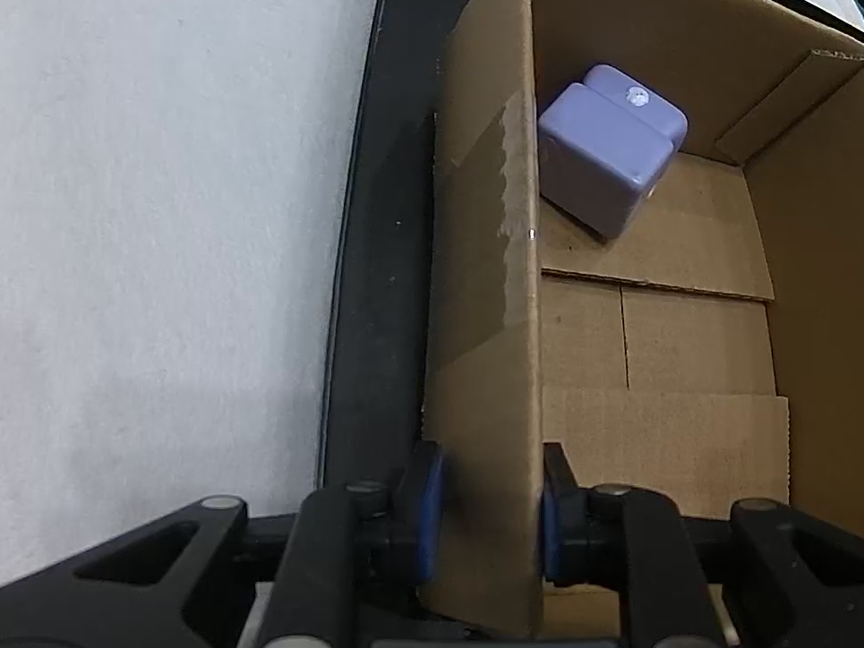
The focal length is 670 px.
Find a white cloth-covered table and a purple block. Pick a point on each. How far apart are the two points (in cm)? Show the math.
White cloth-covered table: pixel (53, 106), depth ≈ 20.6 cm
Purple block: pixel (612, 156), depth ≈ 21.4 cm
Offset across the image ≈ 20.7 cm
Depth offset = 21.4 − 20.6 = 0.8 cm
Distance = √(offset across the image² + depth offset²) = √(20.7² + 0.8²) = 20.7 cm
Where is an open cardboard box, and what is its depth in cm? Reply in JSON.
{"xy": [858, 285], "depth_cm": 21.6}
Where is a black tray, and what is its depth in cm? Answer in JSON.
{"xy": [365, 241], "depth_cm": 23.3}
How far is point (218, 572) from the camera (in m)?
0.08
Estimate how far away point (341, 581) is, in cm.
7.4
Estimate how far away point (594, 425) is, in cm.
21.8
